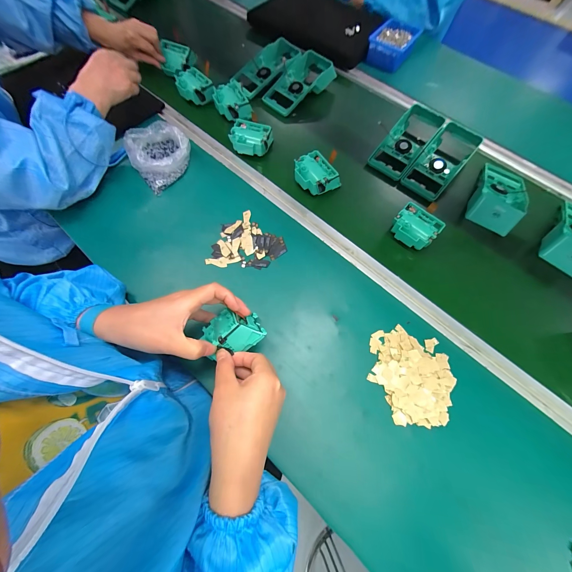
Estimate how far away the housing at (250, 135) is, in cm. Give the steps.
Opposite edges: (228, 137), (273, 137)
Physical size ≈ 9.2 cm
Apparent size = 273 − 228 = 45 px
Focal length ≈ 250 px
Distance from the camera = focal length × physical size / apparent size = 250 × 9.2 / 45 = 51.1 cm
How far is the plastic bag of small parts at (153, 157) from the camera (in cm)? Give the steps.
Opposite edges: (131, 129), (174, 183)
Physical size ≈ 13.4 cm
Apparent size = √((174 − 131)² + (183 − 129)²) = 69 px
Distance from the camera = focal length × physical size / apparent size = 250 × 13.4 / 69 = 48.6 cm
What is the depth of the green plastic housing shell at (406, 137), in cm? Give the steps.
Opposite edges: (430, 109), (381, 173)
Physical size ≈ 17.4 cm
Apparent size = √((430 − 381)² + (173 − 109)²) = 81 px
Distance from the camera = focal length × physical size / apparent size = 250 × 17.4 / 81 = 53.7 cm
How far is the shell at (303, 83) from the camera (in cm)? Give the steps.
Opposite edges: (325, 57), (273, 110)
Physical size ≈ 17.8 cm
Apparent size = √((325 − 273)² + (110 − 57)²) = 74 px
Distance from the camera = focal length × physical size / apparent size = 250 × 17.8 / 74 = 60.1 cm
